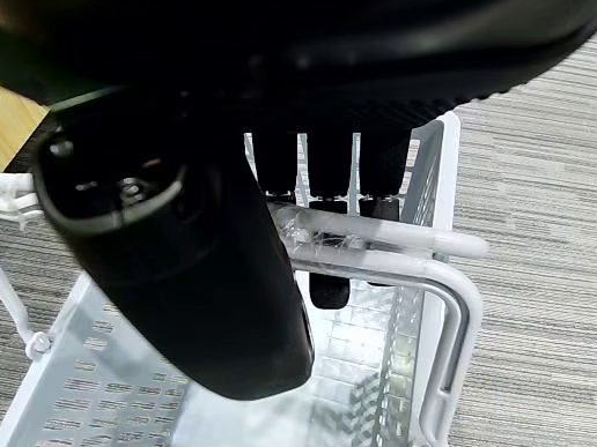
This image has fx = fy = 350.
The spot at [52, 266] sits 71cm from the camera.
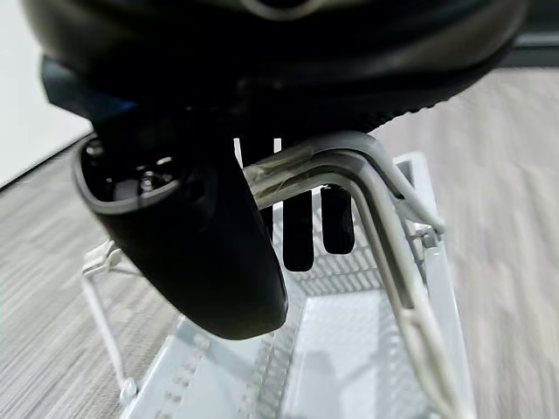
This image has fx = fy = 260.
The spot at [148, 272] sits 6cm from the camera.
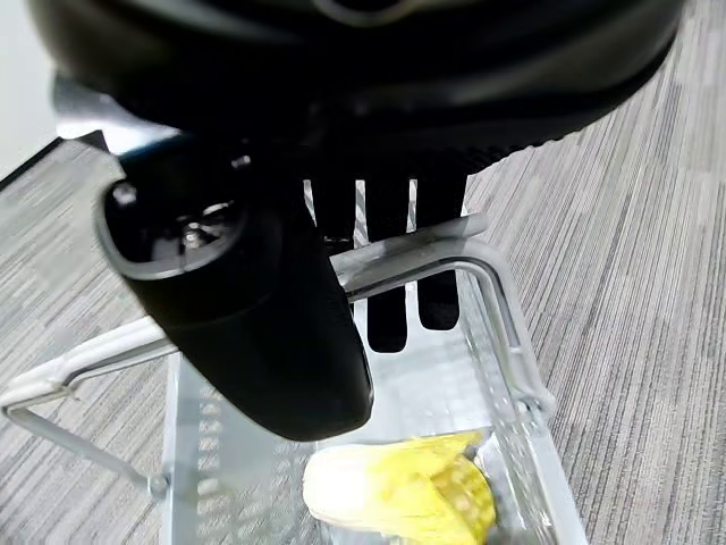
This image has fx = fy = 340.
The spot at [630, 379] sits 58cm from the camera.
